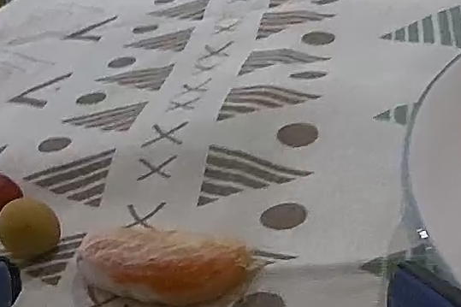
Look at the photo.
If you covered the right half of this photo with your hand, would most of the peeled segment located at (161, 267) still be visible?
Yes
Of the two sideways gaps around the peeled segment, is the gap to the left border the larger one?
No
